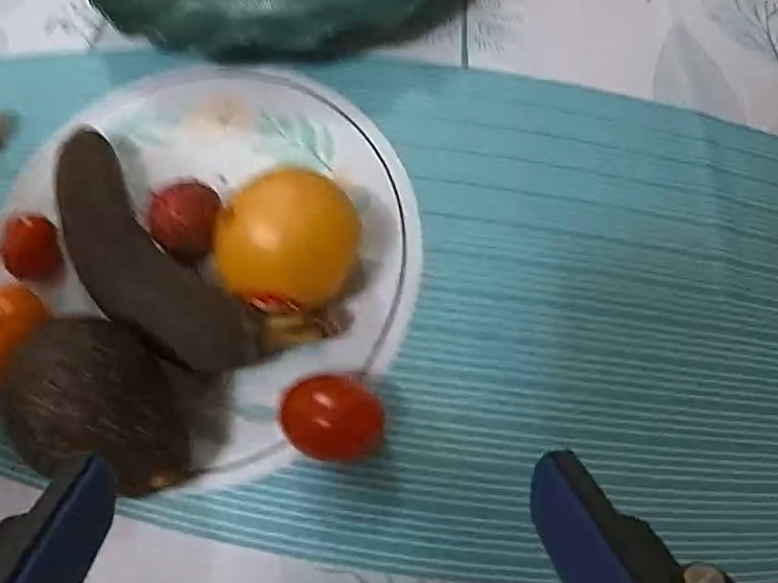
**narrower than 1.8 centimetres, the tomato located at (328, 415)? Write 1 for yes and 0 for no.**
0

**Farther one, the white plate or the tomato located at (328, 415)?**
Probably the white plate.

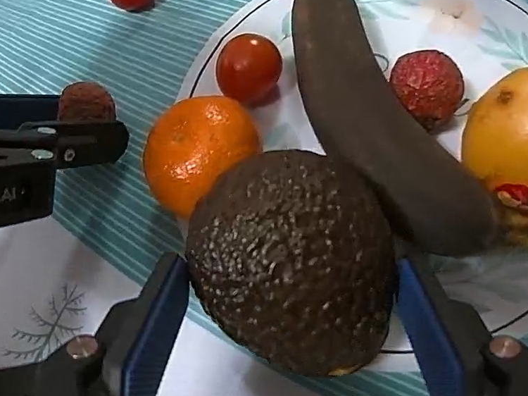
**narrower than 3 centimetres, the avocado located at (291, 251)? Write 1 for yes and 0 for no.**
0

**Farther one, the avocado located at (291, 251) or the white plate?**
Probably the white plate.

